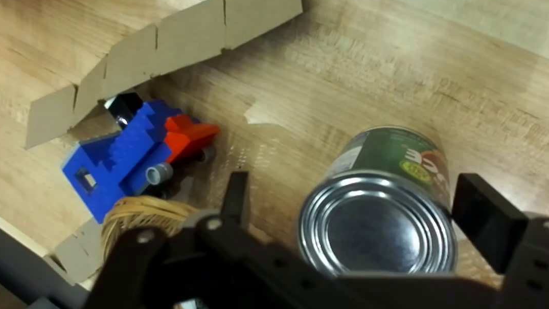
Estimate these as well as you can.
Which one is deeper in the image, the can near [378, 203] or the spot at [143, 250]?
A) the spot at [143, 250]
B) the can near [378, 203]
B) the can near [378, 203]

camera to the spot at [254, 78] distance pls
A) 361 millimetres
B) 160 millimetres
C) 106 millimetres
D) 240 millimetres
D) 240 millimetres

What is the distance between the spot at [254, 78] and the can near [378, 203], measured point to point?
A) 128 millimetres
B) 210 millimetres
A) 128 millimetres

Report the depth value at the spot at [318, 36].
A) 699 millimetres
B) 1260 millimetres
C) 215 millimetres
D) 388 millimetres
C) 215 millimetres

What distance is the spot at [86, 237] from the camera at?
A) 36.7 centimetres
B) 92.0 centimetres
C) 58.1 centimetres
A) 36.7 centimetres

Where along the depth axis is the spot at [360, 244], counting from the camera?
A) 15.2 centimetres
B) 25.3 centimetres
A) 15.2 centimetres

